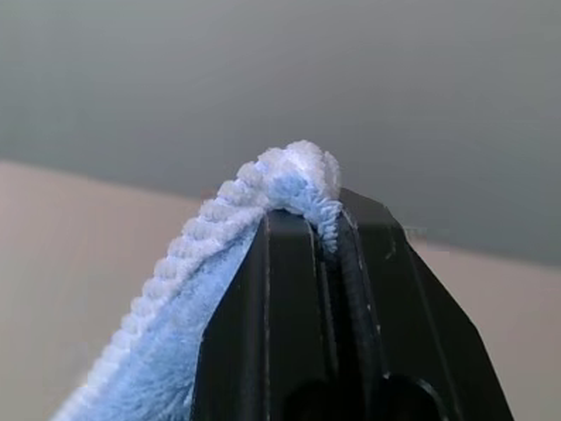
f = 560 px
Prompt: How much distance separates the camera from the surface at (276, 274)? Reply in plain English.
Response: Maybe 70 mm.

Prompt: Given the surface at (173, 377) and the surface at (270, 277), return the one closer to the camera. Reply in plain English.
Response: Closer: the surface at (270, 277)

Prompt: How far is the surface at (418, 277) from me, looking through this camera? Reply in plain English.
Response: Roughly 72 mm from the viewpoint.

Prompt: How much distance separates the camera from the surface at (280, 187)? Reply in plain English.
Response: I'd say 93 mm.

